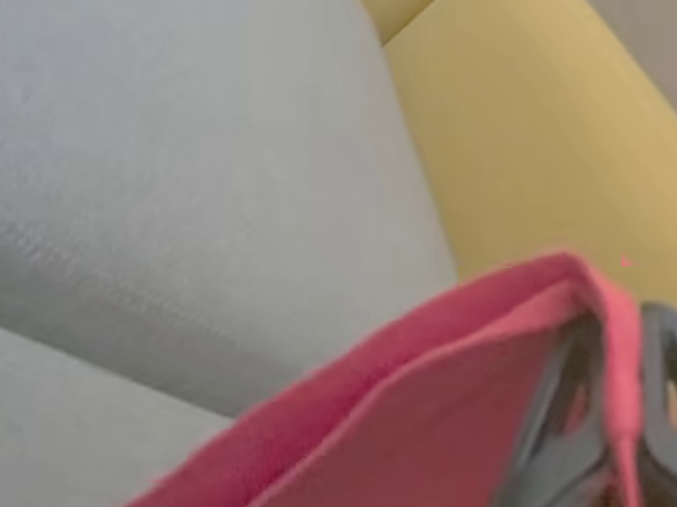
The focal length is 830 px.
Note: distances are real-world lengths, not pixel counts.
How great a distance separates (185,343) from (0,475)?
0.834ft

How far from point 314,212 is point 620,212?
15.01 inches

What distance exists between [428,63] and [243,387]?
3.205ft

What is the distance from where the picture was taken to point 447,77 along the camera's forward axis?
56.91 inches

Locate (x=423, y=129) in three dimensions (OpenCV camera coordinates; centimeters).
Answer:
(13.7, -20.4, 140.1)

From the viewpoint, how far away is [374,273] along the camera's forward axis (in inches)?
32.80

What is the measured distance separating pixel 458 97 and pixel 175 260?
823 mm

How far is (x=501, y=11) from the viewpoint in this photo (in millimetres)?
1455

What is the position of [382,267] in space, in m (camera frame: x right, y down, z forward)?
(0.044, 0.014, 0.854)

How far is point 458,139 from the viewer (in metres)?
1.303

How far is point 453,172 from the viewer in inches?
49.84

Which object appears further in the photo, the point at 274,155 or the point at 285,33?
the point at 285,33

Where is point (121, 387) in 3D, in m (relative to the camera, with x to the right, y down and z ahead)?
(-0.109, 0.071, 0.496)

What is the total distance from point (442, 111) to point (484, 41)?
0.154 meters

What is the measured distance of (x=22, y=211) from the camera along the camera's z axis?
1.979 feet

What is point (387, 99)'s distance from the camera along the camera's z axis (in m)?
1.307

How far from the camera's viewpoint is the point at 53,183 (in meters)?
0.625

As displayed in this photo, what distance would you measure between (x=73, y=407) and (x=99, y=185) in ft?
0.751

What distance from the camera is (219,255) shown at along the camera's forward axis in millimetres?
687
